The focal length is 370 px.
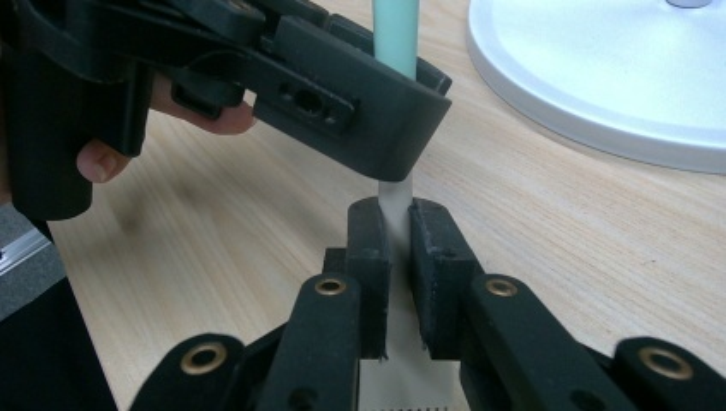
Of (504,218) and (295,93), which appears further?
(504,218)

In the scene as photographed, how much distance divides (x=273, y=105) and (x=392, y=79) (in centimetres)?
3.0

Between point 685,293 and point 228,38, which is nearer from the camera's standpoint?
point 228,38

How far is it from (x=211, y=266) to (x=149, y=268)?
0.097 feet

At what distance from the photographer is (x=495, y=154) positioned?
162 millimetres

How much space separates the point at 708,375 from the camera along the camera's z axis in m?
0.050

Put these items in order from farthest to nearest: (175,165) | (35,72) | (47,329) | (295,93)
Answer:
(47,329) → (175,165) → (35,72) → (295,93)

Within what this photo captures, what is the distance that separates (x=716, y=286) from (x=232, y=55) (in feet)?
0.506

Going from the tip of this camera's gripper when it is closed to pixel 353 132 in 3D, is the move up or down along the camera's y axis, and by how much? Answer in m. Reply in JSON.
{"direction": "up", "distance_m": 0.020}

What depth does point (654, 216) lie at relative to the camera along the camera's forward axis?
0.133 meters

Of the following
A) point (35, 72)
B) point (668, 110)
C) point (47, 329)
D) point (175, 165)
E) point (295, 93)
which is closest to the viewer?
point (295, 93)

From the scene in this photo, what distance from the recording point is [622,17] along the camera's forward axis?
18.4 cm

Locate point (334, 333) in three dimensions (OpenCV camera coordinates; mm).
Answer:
(-4, 19, 56)

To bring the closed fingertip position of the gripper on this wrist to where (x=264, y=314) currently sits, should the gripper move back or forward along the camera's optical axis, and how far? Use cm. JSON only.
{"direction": "forward", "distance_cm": 2.6}

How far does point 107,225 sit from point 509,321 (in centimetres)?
19.2

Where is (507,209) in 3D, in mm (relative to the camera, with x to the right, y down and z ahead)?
(57, 2, 145)

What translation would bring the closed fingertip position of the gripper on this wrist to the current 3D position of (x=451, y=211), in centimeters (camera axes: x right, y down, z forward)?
(2.7, -0.4, 3.7)

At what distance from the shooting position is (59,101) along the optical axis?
124mm

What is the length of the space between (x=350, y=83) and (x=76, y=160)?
130 millimetres

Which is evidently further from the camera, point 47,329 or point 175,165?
point 47,329

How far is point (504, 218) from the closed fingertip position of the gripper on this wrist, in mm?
55

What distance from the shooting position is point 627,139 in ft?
0.471

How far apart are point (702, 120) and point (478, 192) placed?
8.7cm

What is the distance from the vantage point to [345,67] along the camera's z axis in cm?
6.5

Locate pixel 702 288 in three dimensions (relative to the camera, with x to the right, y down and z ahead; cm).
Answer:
(10.7, 2.6, 11.7)

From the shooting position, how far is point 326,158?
0.179 metres

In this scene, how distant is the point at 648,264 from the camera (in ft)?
0.405
